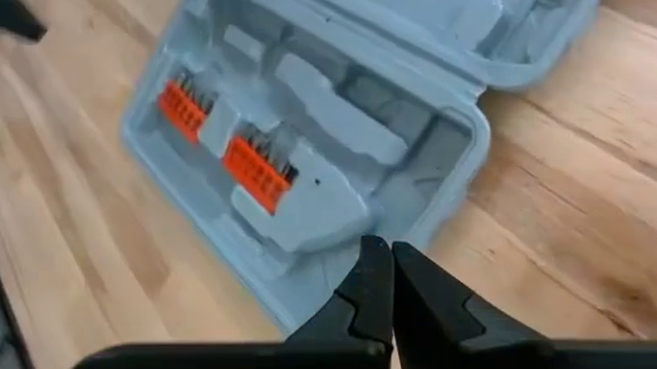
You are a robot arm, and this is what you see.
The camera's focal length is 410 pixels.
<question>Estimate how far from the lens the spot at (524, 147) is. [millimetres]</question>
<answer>156 mm</answer>
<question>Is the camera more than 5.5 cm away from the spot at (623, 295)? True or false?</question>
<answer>true</answer>
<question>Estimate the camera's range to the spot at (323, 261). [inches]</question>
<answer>7.5 in</answer>
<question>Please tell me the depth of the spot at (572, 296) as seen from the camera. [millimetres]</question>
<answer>140 mm</answer>
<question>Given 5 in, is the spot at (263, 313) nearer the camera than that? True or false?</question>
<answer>false</answer>
